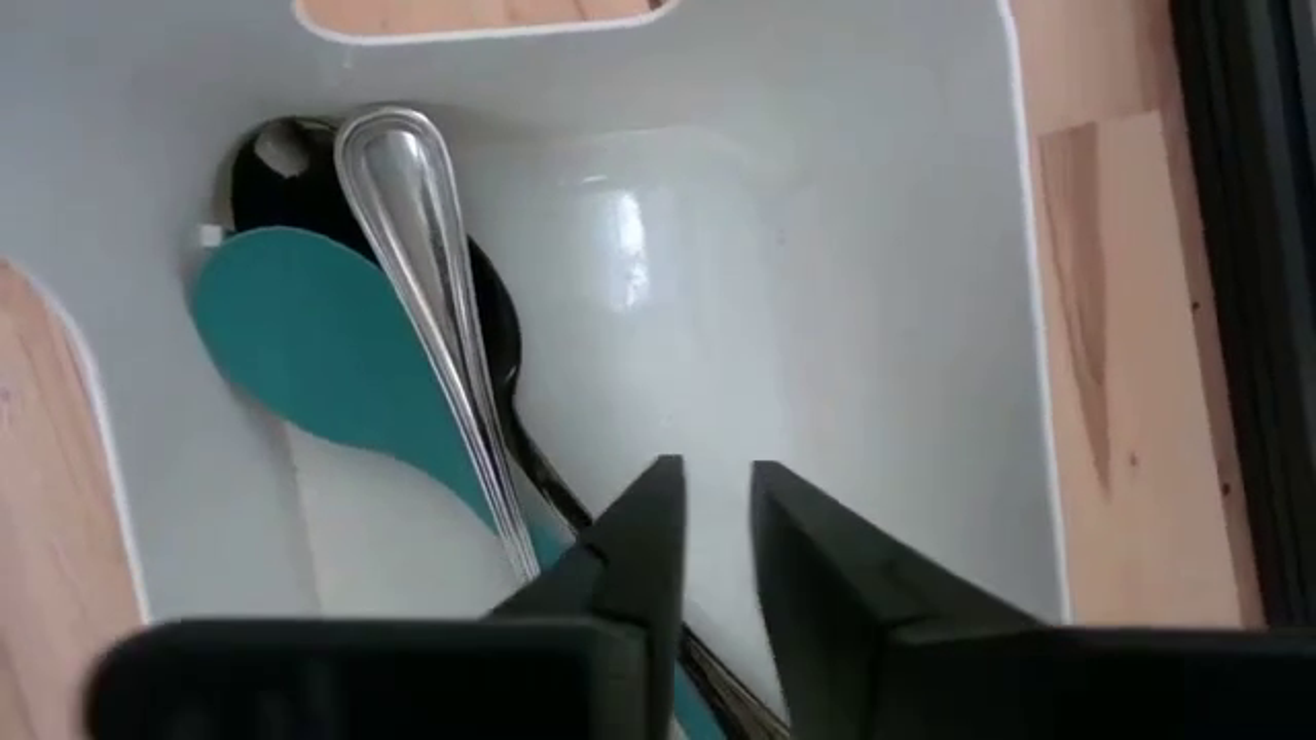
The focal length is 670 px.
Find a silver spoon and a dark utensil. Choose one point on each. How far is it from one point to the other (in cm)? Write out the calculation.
Silver spoon: pixel (422, 227), depth ≈ 14.5 cm
Dark utensil: pixel (278, 167), depth ≈ 14.6 cm
Difference in the image plane ≈ 3.4 cm
Depth difference = 14.6 - 14.5 = 0.1 cm
Total distance = √(difference in the image plane² + depth difference²) = √(3.4² + 0.1²) = 3.4 cm
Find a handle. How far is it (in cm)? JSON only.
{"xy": [700, 662], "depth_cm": 14.1}
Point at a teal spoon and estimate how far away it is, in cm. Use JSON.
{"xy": [309, 352], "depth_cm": 14.8}
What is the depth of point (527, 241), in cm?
16.1
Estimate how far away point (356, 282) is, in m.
0.145
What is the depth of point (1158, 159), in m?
0.191
